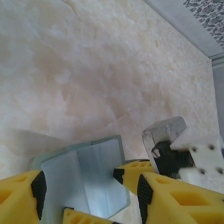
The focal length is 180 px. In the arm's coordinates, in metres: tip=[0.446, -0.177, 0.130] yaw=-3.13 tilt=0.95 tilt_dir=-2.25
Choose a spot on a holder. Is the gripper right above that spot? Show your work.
Holder: at (83, 172)
Spot straight below the gripper: (12, 167)
Offset right in the picture ≈ 0.079 m
Offset up in the picture ≈ -0.008 m
Picture right, in the arm's axes = (cos(yaw), sin(yaw)) = (cos(-3.13), sin(-3.13)) = (-1.000, -0.012)
Picture up, in the arm's axes = (-sin(yaw), cos(yaw)) = (0.012, -1.000)
Move = offset right × picture right + offset up × picture up = 0.079 × (-1.000, -0.012) + (-0.008) × (0.012, -1.000) = (-0.079, 0.007) m
New position = tip + move = (0.446, -0.177) + (-0.079, 0.007) = (0.367, -0.170) m
Distance to move = √((-0.079)² + 0.007²) = 0.079 m
Lined up (within 0.02 m)? 0.079 ≥ 0.02, so no
